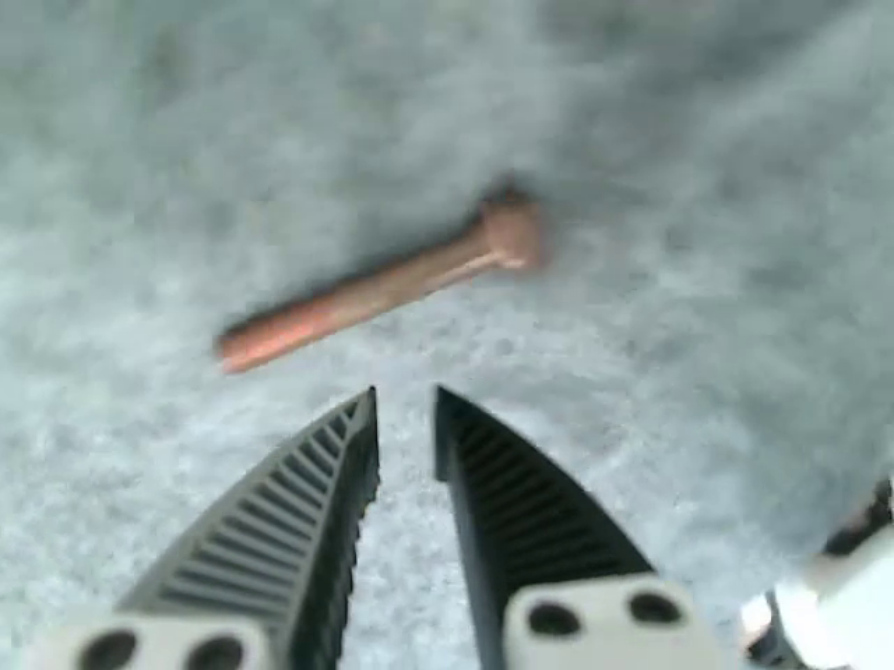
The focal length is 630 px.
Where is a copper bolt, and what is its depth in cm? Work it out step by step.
Position in the image: (379, 286)
Endpoints: (220, 339), (538, 225)
Apparent span = √((538 − 220)² + (339 − 225)²) = 338 px
Physical span ≈ 7.4 cm
Depth = focal length × physical span / apparent span = 630 × 7.4 / 338 = 13.8 cm
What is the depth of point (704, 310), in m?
0.162
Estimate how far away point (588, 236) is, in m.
0.142
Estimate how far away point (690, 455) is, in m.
0.193
